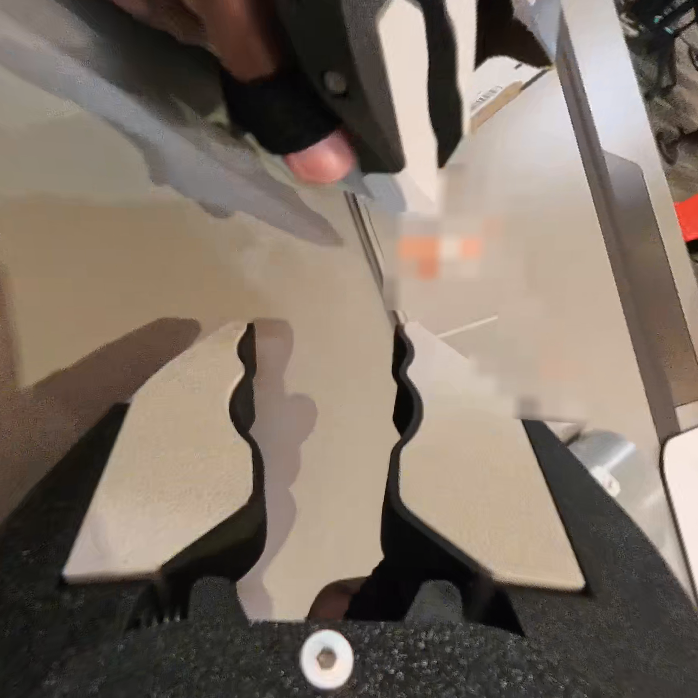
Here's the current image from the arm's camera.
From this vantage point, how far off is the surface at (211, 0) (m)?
0.104
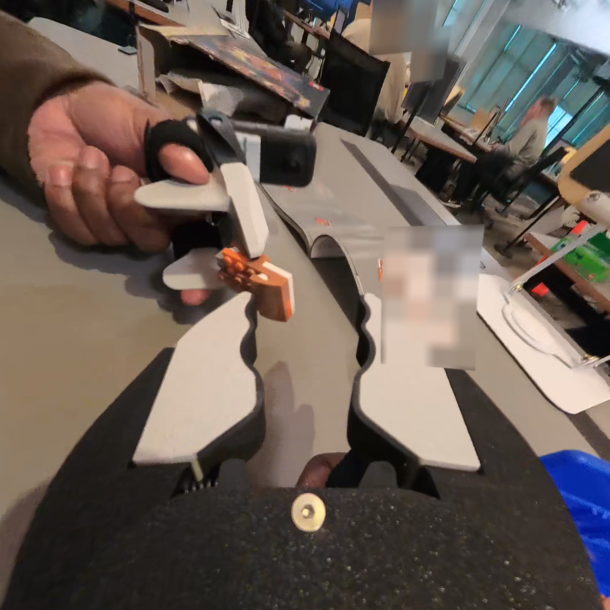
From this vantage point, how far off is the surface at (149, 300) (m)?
0.210
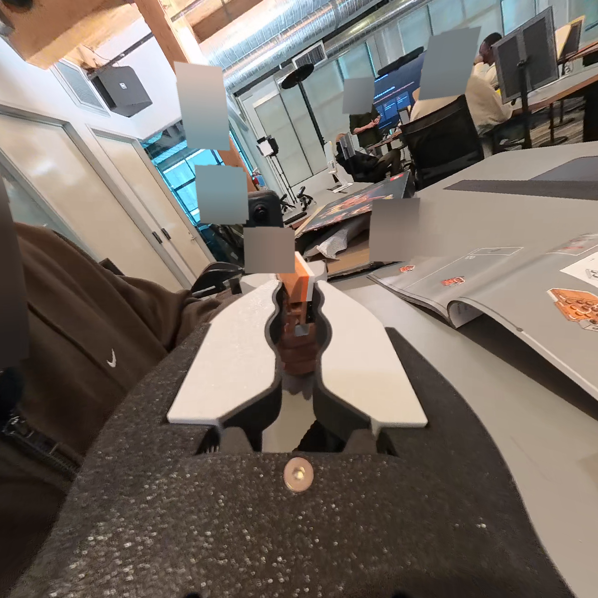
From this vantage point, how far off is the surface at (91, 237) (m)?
2.226
